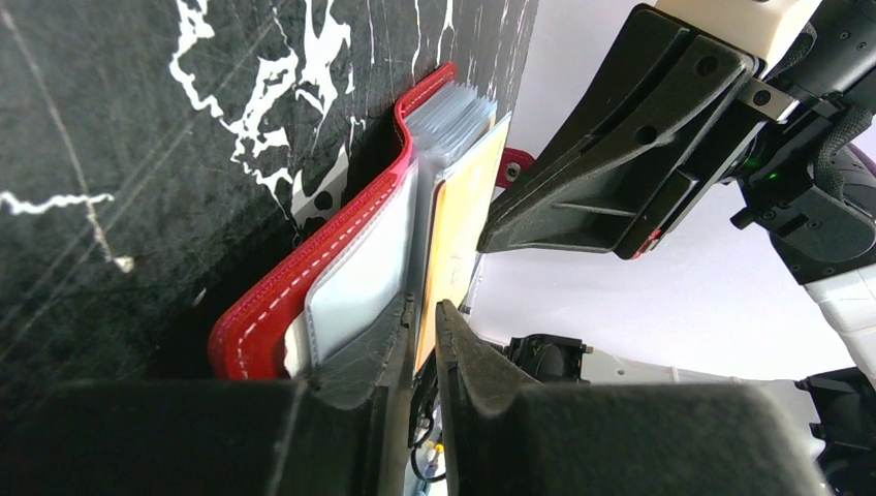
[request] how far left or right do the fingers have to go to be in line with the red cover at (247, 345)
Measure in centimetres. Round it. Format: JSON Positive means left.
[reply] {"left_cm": 3}
